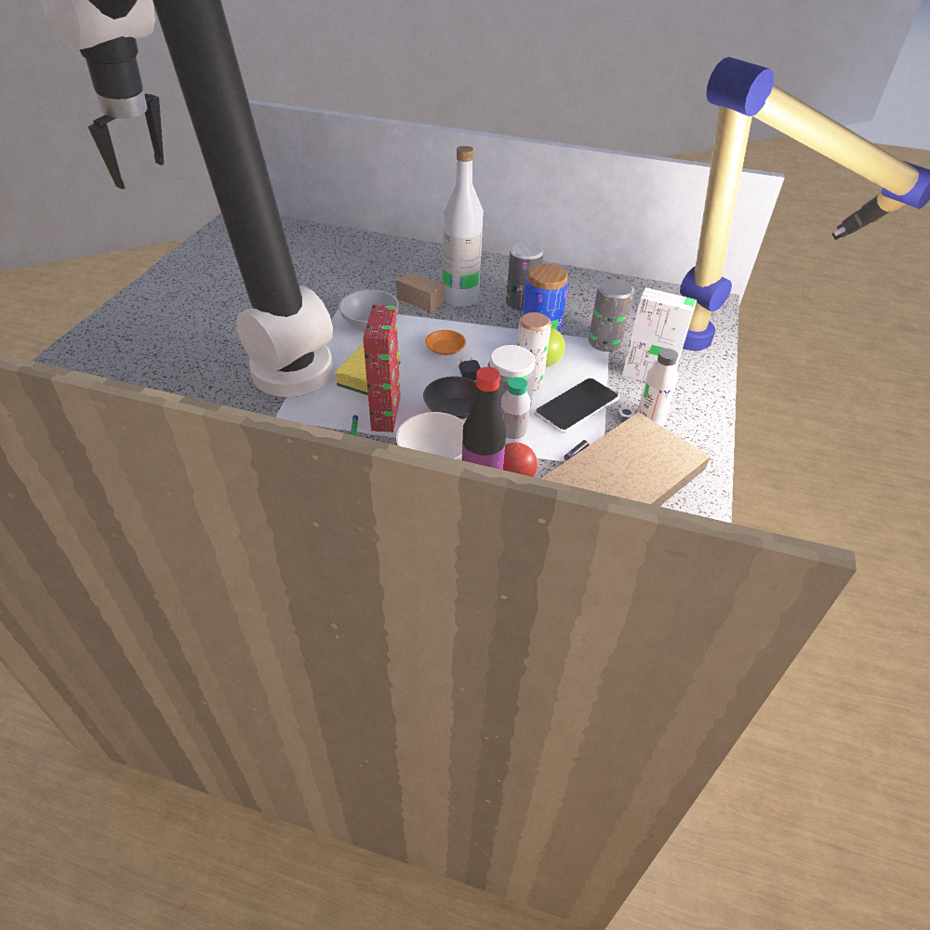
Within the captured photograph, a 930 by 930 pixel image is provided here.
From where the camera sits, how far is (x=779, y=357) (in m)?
2.855

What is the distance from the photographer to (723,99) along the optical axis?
1003 millimetres

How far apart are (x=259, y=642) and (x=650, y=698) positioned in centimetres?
52.8

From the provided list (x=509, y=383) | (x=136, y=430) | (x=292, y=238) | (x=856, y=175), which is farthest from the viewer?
(x=856, y=175)

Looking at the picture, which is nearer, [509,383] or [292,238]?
[509,383]

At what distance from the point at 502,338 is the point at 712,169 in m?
0.463

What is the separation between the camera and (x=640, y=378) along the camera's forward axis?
1264 millimetres

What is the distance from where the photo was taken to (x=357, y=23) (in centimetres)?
314.5

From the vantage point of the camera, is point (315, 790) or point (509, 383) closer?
point (509, 383)

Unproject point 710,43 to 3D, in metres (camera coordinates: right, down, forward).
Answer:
(1.420, -2.435, 4.005)

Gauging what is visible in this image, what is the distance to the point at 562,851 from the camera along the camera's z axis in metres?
1.164

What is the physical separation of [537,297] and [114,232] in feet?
9.185

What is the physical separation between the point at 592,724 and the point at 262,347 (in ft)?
2.520

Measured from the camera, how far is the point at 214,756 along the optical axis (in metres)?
1.371

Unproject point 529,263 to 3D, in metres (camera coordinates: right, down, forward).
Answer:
(0.125, -0.390, 1.345)

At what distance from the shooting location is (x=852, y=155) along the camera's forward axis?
44.38 inches

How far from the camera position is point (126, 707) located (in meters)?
1.326
